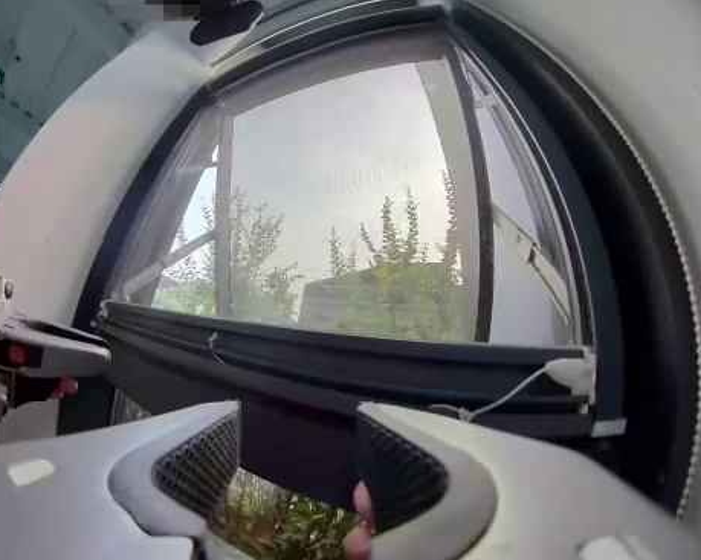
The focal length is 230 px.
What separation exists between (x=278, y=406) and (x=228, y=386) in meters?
0.054

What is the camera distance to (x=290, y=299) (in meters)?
0.568

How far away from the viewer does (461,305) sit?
464 mm

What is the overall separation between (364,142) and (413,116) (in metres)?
0.131

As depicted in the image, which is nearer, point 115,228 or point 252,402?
point 252,402

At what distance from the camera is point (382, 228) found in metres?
0.514

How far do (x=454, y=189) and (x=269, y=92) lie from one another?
1.876ft

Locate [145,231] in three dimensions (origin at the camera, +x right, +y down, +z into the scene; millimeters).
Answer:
(-425, -113, 368)

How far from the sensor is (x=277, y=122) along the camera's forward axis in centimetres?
58.1

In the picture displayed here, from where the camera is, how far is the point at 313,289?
55.1 cm

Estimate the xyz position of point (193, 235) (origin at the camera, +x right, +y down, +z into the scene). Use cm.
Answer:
(-41.7, -12.7, 52.9)

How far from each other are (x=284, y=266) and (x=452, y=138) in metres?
0.494

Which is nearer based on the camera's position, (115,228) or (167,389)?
(167,389)

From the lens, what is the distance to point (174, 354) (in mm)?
194

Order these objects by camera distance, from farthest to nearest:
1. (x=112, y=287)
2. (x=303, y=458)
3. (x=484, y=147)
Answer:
(x=484, y=147) → (x=112, y=287) → (x=303, y=458)

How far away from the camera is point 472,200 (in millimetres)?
460

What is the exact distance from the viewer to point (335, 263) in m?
0.538

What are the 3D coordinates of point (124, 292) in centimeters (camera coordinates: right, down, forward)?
(-43.9, 1.9, 32.1)

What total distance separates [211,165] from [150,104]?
243 mm

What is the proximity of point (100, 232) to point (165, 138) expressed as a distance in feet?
0.985

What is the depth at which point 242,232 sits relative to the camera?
610mm

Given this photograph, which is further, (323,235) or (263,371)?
(323,235)

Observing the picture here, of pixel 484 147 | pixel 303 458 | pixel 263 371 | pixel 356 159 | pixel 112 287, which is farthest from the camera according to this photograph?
pixel 356 159
